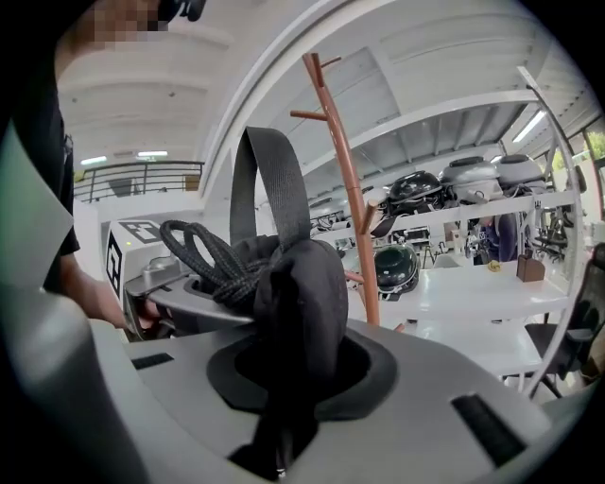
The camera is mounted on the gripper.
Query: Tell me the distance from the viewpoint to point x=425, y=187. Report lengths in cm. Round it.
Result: Around 54 centimeters.
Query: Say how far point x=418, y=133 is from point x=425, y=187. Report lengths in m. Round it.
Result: Estimated: 0.30 meters.
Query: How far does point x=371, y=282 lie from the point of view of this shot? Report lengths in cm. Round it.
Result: The camera is 30 centimeters from point x=371, y=282.
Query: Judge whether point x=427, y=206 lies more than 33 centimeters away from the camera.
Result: yes
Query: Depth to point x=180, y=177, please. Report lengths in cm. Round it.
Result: It's 307 centimeters away.
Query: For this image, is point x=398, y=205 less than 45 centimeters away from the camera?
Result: no
